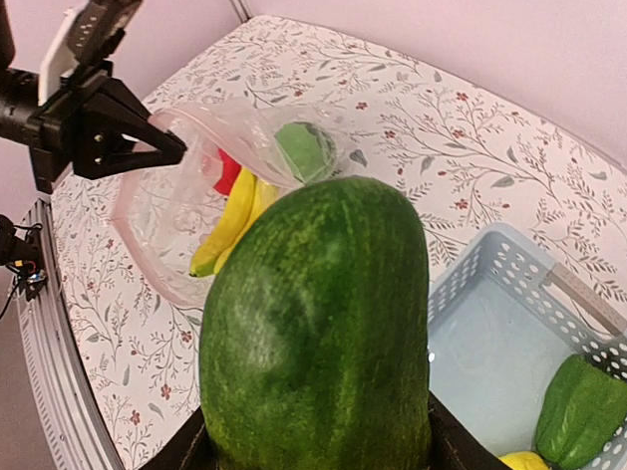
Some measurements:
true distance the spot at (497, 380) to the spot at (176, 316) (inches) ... 14.3
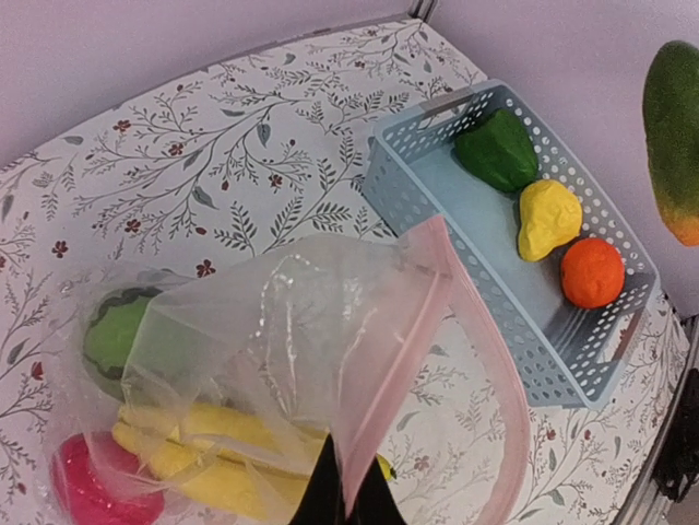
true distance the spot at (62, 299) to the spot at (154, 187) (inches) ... 5.1
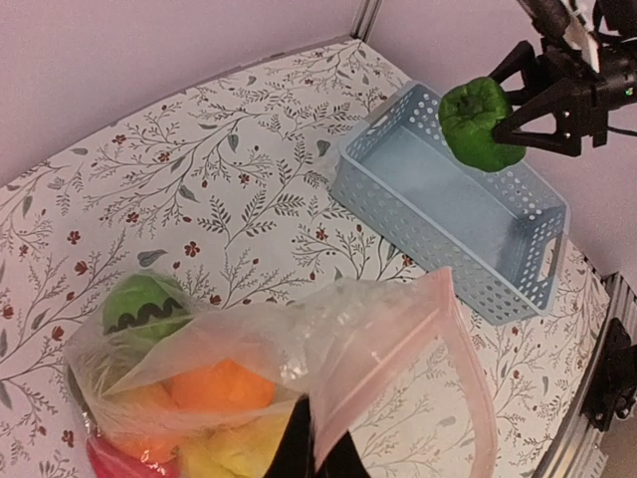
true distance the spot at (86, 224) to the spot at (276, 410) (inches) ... 11.3
